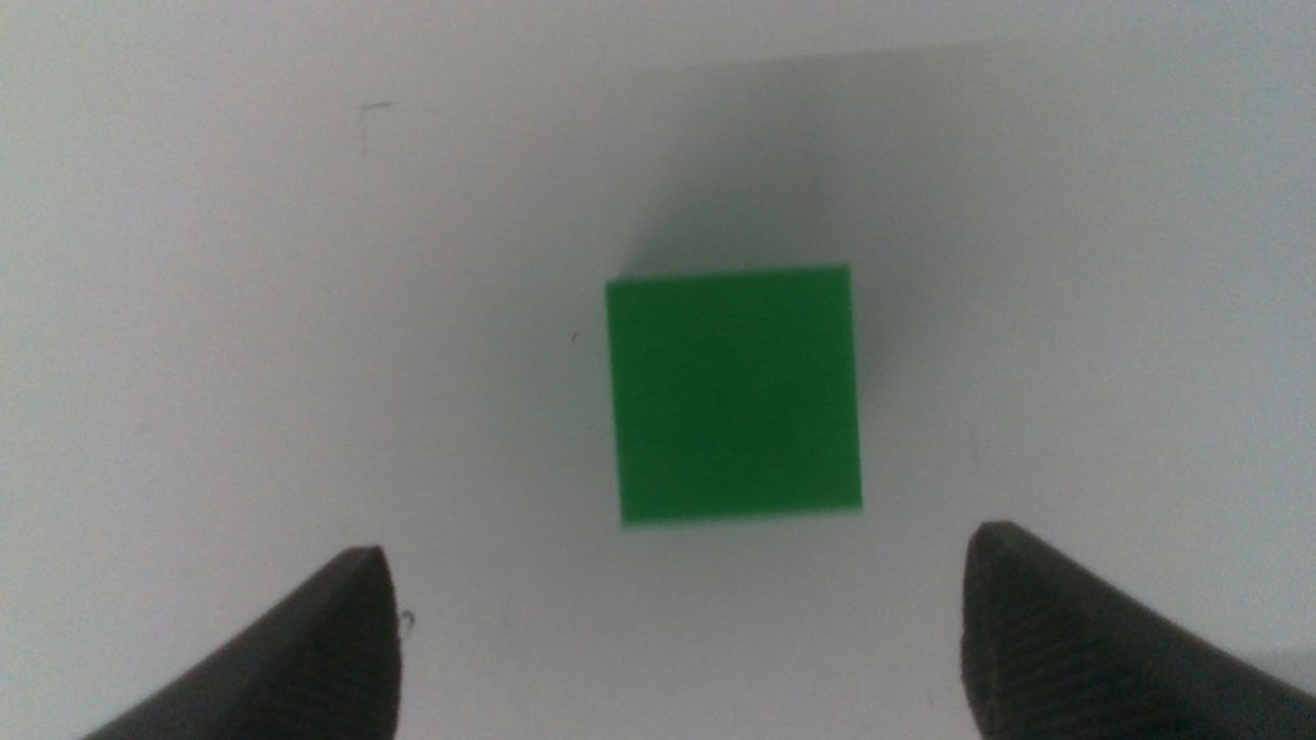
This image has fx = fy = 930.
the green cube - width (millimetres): 46
